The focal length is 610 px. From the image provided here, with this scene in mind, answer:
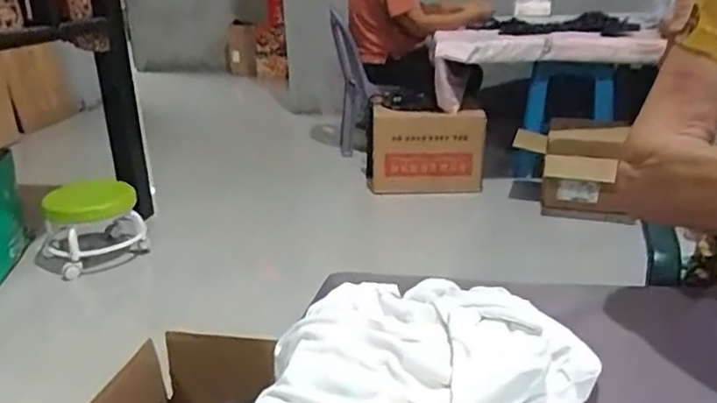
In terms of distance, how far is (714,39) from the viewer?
505 millimetres

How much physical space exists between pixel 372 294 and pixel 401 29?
1883 mm

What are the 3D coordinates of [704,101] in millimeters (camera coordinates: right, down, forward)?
(273, -79, 481)

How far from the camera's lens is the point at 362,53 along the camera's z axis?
7.689 feet

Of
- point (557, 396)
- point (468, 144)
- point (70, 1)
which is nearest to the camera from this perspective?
point (557, 396)

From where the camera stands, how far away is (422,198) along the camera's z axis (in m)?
2.20

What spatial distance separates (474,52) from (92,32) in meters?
1.09

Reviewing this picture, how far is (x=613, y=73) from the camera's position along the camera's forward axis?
74.54 inches

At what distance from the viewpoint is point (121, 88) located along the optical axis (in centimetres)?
178.2

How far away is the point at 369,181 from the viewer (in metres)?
2.39

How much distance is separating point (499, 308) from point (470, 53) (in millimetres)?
1551

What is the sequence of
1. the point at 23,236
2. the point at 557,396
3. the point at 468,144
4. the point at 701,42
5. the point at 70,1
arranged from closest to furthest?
the point at 557,396
the point at 701,42
the point at 70,1
the point at 23,236
the point at 468,144

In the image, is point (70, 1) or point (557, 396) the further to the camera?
point (70, 1)

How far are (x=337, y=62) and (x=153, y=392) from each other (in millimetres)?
2059

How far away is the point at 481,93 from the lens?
8.897 feet

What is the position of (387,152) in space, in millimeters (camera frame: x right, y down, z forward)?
(105, -175, 2187)

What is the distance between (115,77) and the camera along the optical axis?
1777mm

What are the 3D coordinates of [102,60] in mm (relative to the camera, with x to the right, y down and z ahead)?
(-739, -406, 1757)

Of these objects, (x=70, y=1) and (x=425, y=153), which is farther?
(x=425, y=153)

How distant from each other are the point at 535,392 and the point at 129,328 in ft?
6.36

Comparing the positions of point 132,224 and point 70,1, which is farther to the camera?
point 132,224

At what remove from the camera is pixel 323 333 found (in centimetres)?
47.1

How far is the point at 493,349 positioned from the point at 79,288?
6.495ft
